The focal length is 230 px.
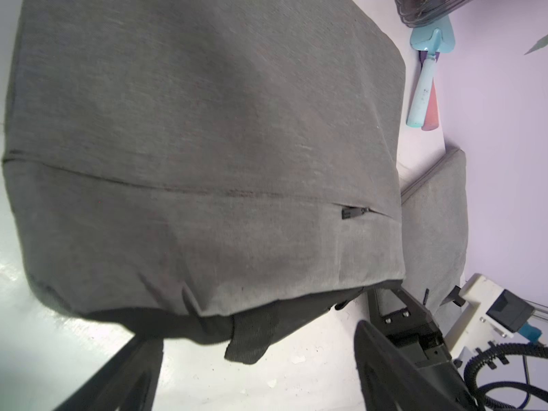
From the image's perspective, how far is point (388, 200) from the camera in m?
0.26

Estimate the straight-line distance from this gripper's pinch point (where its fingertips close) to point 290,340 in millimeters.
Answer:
242

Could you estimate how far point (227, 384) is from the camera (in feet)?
0.84

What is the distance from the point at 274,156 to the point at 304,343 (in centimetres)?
27.5

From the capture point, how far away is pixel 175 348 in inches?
8.44

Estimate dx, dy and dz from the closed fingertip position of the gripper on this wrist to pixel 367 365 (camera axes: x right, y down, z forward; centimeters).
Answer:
(4.0, 0.7, -0.6)

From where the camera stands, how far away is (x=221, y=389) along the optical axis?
25.1cm

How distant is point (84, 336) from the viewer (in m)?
0.17

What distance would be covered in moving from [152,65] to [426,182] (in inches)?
17.97

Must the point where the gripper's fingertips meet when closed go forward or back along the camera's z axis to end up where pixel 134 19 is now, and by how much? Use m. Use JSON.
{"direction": "forward", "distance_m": 0.021}

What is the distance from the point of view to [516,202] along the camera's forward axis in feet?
1.87

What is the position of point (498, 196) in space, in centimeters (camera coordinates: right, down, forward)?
(54.7, -2.1, 58.7)

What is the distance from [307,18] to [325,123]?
0.285 feet

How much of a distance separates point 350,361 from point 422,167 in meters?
0.36

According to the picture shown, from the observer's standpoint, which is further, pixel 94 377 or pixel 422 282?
pixel 422 282

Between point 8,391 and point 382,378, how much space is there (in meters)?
0.24

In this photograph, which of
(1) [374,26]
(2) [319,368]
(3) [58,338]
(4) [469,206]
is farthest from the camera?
(4) [469,206]

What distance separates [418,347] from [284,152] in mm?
271

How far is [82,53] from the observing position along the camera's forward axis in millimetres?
111

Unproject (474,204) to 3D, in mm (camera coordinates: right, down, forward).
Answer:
(533, -3, 640)

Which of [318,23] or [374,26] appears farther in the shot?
[374,26]

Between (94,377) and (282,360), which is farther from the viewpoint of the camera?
(282,360)

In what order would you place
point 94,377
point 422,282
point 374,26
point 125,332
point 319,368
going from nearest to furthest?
point 94,377 < point 125,332 < point 374,26 < point 319,368 < point 422,282

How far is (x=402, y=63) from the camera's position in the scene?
322 millimetres

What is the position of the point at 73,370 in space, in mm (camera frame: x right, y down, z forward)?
(-153, 117, 168)

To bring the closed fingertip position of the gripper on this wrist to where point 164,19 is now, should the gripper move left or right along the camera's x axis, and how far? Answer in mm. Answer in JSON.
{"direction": "left", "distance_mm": 56}

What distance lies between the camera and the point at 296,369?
0.32 metres
